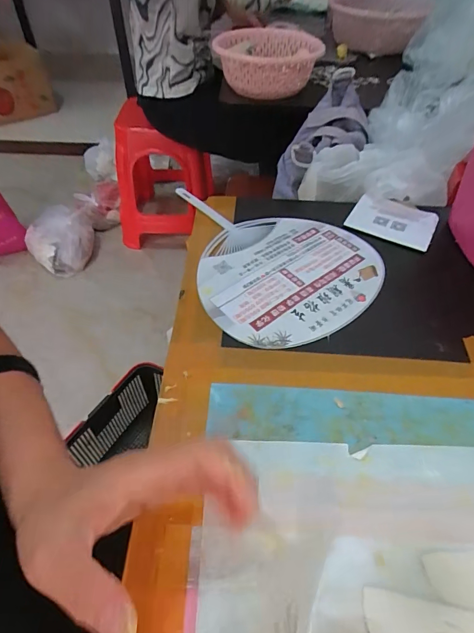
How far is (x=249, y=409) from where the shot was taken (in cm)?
34.0

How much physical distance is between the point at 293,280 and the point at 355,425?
7.18 inches

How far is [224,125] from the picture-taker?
957 mm

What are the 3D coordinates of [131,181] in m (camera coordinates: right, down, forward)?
(-0.419, -0.536, 1.528)

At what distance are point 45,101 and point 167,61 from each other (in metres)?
1.69

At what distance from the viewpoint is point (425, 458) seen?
315 millimetres

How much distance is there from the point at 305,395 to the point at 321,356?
50 millimetres

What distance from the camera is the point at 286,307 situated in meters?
0.42

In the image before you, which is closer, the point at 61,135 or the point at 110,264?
the point at 110,264

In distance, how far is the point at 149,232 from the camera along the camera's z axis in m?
1.58

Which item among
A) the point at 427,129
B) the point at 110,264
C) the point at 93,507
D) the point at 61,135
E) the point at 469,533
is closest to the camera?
the point at 93,507

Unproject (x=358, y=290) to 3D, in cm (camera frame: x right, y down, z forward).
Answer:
(14.0, -3.0, 44.5)

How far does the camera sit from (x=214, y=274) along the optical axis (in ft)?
1.49

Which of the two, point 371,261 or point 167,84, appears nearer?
point 371,261

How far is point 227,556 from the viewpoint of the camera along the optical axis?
0.26 meters

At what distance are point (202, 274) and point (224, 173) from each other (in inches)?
54.02

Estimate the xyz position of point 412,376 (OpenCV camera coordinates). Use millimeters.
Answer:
(168, 58, 368)

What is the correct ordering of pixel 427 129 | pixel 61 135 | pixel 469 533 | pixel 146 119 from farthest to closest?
pixel 61 135 → pixel 146 119 → pixel 427 129 → pixel 469 533

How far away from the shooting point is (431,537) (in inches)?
10.84

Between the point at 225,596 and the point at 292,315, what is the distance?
25.5 cm

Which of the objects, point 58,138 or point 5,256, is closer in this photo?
point 5,256

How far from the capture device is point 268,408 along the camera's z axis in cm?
34.1

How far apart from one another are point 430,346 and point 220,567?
28.3 centimetres
